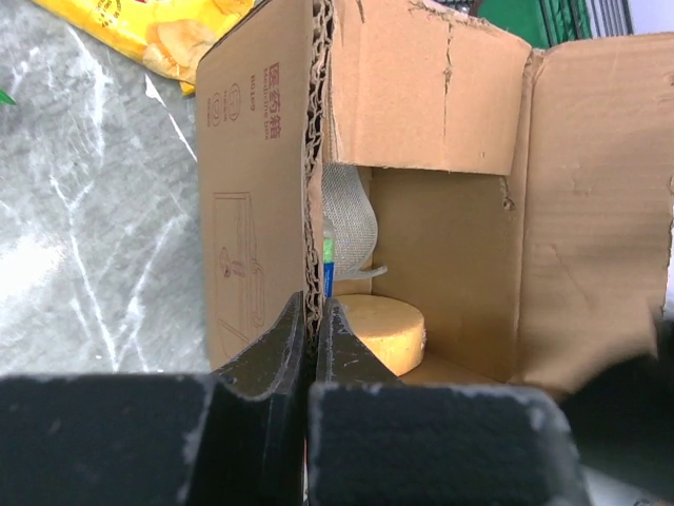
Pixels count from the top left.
Question: How far from the camera would you say the surface at (63,322) is? In mm, please. A rough figure will do.
Answer: 322

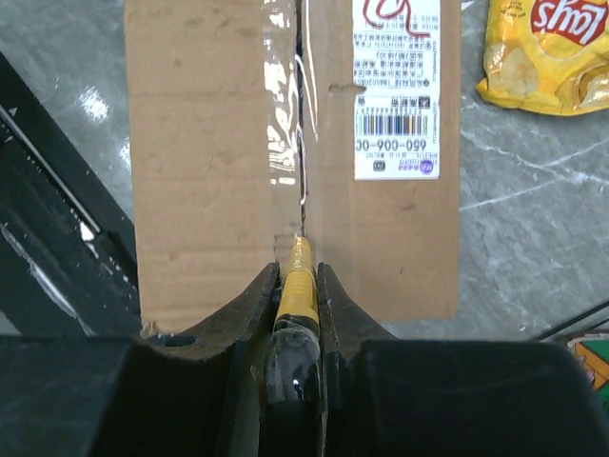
Question: How far from the camera would you say the surface at (75,248) is? In mm, please. A rough figure will do.
Answer: 377

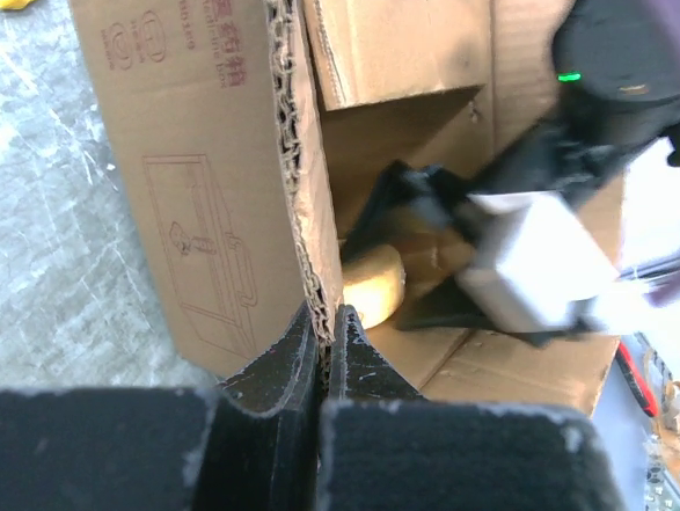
Question: How far from the camera would you say the surface at (206,260) is? In mm, please. A rough figure will do.
Answer: 234

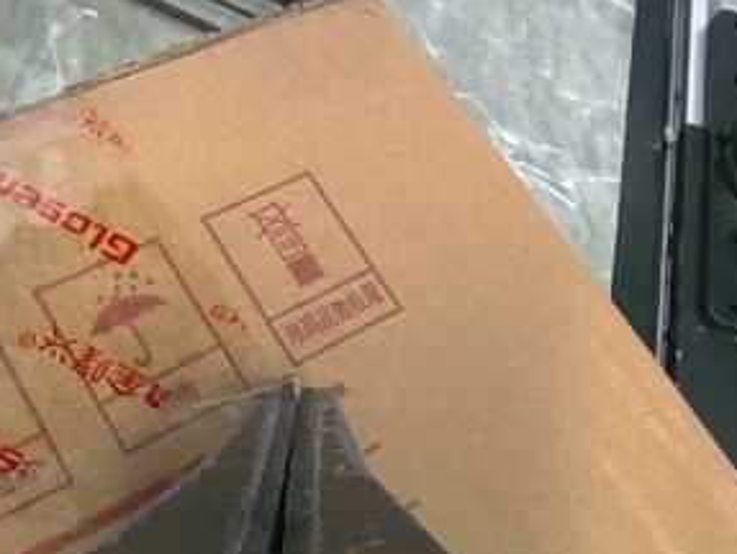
Question: How far from the camera would you say the surface at (668,47) is? In mm, please. A rough figure will do.
Answer: 570

